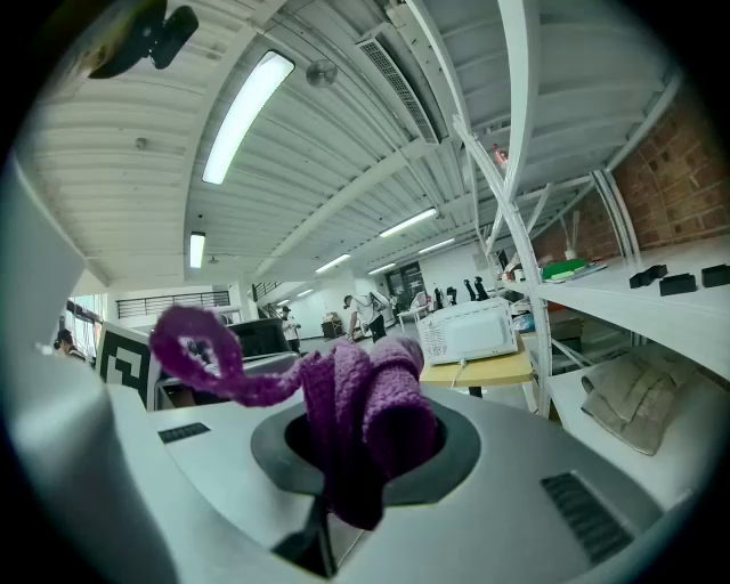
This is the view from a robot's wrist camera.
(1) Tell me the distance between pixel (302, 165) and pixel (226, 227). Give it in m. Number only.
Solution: 1.77
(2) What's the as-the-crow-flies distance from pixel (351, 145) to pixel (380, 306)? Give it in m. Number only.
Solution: 2.56
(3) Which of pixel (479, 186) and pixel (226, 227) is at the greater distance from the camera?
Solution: pixel (226, 227)
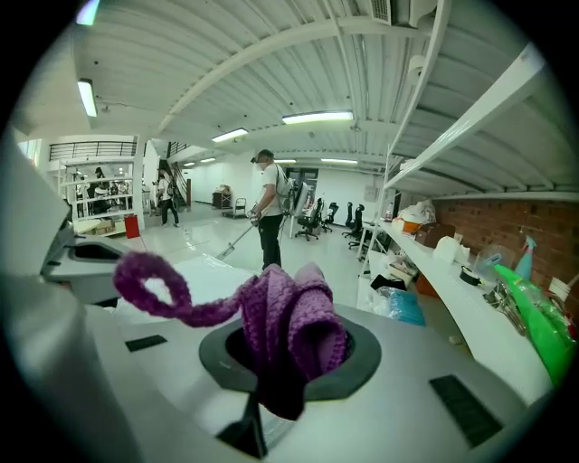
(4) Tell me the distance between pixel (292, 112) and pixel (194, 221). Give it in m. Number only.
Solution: 4.56
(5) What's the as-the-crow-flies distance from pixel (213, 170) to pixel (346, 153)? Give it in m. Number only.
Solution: 5.43
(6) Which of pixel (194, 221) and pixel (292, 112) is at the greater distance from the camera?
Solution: pixel (194, 221)
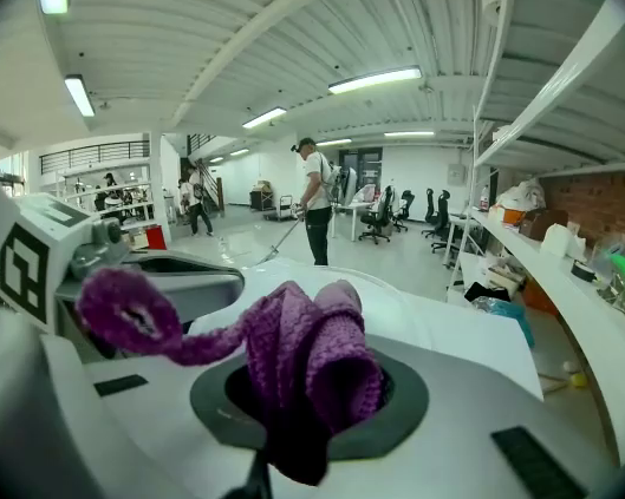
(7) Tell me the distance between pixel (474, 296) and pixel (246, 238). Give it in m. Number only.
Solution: 3.97
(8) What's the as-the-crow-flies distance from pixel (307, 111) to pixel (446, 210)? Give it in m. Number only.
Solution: 3.41
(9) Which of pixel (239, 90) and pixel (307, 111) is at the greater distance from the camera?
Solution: pixel (307, 111)
